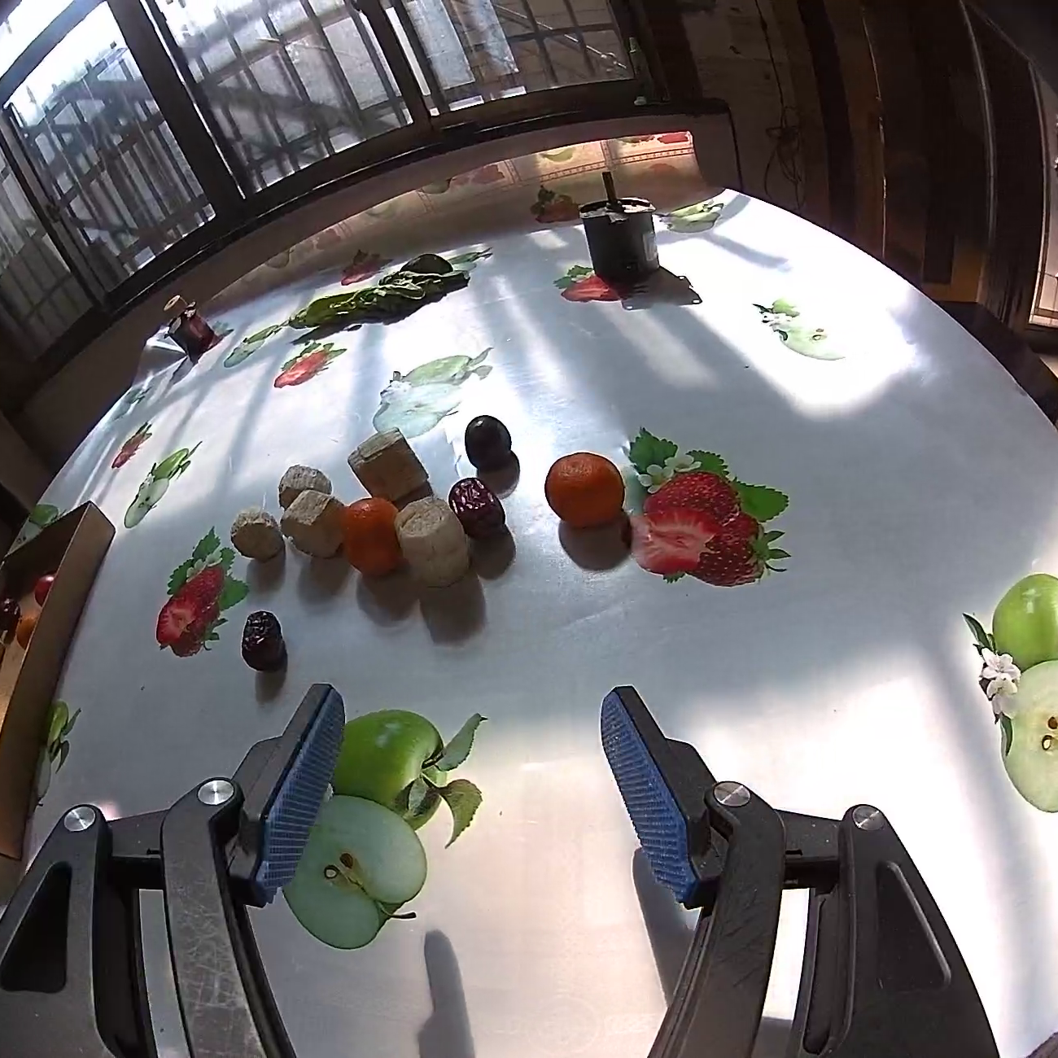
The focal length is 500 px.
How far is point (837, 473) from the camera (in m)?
0.174
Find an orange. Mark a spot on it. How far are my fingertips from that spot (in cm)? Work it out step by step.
Where the fingertips would meet: at (474, 699), depth ~ 12.9 cm
Orange: at (583, 487), depth ~ 18.7 cm
Ahead = object depth - fingertip depth = 18.7 - 12.9 = 5.8 cm
Right of the fingertips ~ 4.3 cm
Down from the fingertips ~ -6.5 cm
Straight-line distance = sqrt(ahead**2 + right**2 + down**2) = sqrt(5.8**2 + 4.3**2 + (-6.5)**2) = 9.7 cm
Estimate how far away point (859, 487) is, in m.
0.166
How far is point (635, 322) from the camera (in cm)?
29.3
